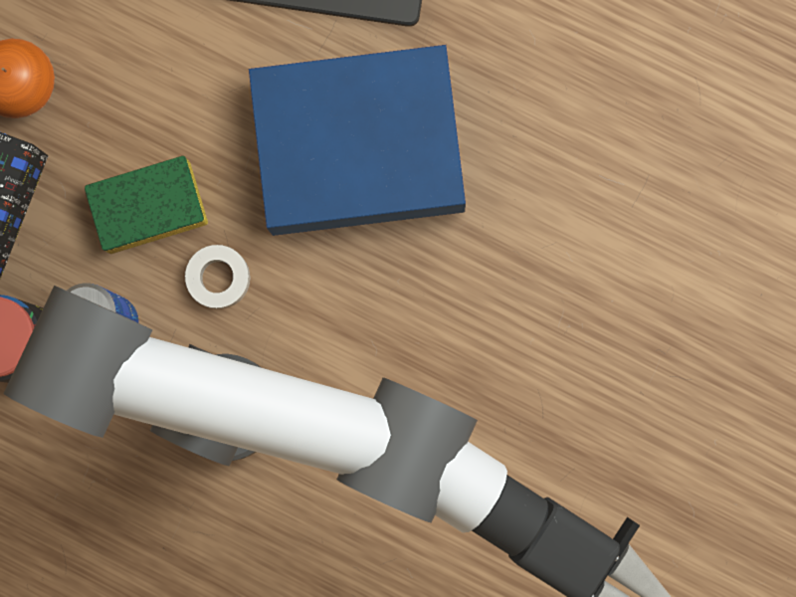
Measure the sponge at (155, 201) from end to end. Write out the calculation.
Actual span: about 10.2 cm
Opposite edges: (93, 221), (197, 189)
Span in the image = sqrt((197 - 93)^2 + (221 - 189)^2) = 109 px
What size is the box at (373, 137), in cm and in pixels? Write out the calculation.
Actual span: about 18.4 cm
Opposite edges: (258, 152), (456, 128)
Span in the image = sqrt((456 - 258)^2 + (152 - 128)^2) = 199 px
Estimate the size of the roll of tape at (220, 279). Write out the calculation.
Actual span: about 6.2 cm
Opposite edges: (195, 254), (240, 300)
Span in the image = sqrt((240 - 195)^2 + (300 - 254)^2) = 64 px
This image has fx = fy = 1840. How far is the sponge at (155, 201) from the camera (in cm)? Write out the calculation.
Depth = focal length * actual span / span in the image = 1840 * 10.2 / 109 = 172.2 cm
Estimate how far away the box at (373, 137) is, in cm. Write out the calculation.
Depth = focal length * actual span / span in the image = 1840 * 18.4 / 199 = 170.1 cm
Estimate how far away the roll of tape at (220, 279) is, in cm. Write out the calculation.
Depth = focal length * actual span / span in the image = 1840 * 6.2 / 64 = 178.2 cm
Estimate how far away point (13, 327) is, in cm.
162.0
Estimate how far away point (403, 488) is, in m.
1.32
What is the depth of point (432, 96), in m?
1.71
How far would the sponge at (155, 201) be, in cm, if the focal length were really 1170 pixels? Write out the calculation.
Depth = focal length * actual span / span in the image = 1170 * 10.2 / 109 = 109.5 cm
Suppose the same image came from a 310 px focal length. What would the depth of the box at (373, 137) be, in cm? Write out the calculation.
Depth = focal length * actual span / span in the image = 310 * 18.4 / 199 = 28.7 cm
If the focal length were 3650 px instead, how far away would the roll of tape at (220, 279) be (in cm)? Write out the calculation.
Depth = focal length * actual span / span in the image = 3650 * 6.2 / 64 = 353.6 cm
